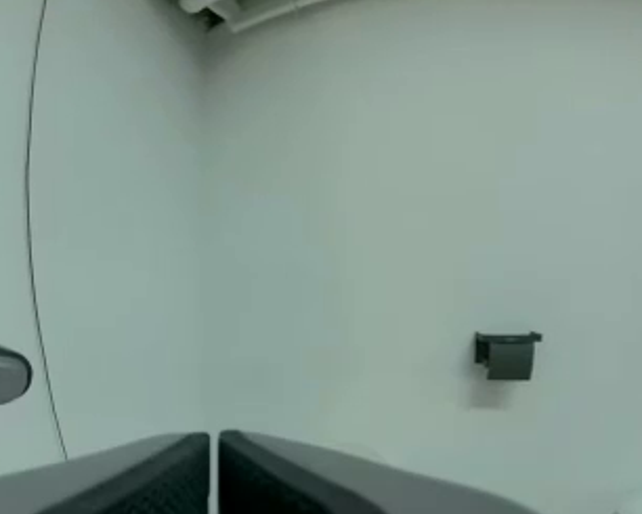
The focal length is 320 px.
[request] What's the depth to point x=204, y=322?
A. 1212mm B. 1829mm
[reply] A
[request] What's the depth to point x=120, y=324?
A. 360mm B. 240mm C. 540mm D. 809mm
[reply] D
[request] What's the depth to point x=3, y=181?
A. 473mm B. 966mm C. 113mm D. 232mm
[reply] A
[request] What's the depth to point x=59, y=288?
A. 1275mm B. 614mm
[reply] B
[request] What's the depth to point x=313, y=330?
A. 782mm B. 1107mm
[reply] B
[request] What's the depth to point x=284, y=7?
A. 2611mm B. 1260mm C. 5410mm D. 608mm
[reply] B
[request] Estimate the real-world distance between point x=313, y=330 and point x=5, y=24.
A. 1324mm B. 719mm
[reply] A
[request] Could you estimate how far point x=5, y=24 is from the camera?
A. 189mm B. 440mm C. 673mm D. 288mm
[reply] B
